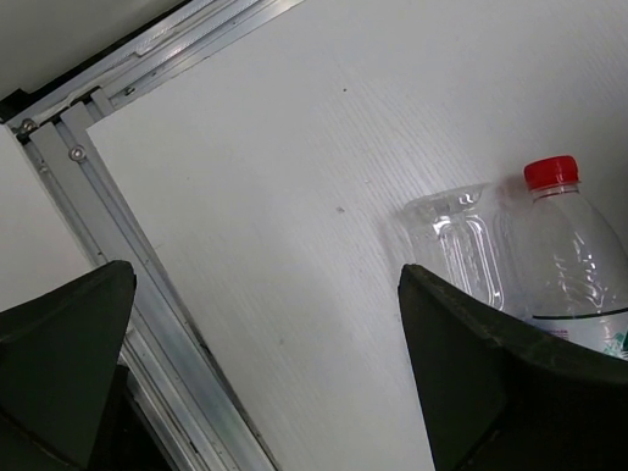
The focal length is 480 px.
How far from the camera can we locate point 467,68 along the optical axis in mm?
366

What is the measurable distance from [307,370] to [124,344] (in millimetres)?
134

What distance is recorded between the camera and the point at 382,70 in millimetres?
364

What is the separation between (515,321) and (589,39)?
0.360m

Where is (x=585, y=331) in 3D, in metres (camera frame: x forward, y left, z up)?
(0.296, -0.161, -0.057)

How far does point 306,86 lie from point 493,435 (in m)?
0.314

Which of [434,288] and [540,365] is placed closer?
[540,365]

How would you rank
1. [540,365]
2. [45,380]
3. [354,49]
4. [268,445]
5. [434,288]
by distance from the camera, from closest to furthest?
[540,365] < [45,380] < [434,288] < [268,445] < [354,49]

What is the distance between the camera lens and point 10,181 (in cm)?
33.8

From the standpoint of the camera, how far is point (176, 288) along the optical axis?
1.124 ft

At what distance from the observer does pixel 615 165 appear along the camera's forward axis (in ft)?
1.197

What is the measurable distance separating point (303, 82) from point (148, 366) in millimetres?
240

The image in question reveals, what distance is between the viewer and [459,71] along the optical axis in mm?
366

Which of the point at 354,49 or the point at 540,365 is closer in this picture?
the point at 540,365

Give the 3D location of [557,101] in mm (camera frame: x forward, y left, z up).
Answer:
(367, -183, 100)

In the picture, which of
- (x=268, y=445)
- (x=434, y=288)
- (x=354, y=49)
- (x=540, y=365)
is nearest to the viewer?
(x=540, y=365)

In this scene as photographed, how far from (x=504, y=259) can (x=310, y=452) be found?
194mm

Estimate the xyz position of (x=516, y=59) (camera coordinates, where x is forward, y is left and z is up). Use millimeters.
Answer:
(368, -153, 134)

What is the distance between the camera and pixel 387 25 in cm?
36.7

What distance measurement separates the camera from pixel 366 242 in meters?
0.352

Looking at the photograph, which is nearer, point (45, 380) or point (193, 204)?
point (45, 380)

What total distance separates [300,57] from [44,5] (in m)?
0.191

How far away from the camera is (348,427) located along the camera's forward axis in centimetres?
34.1
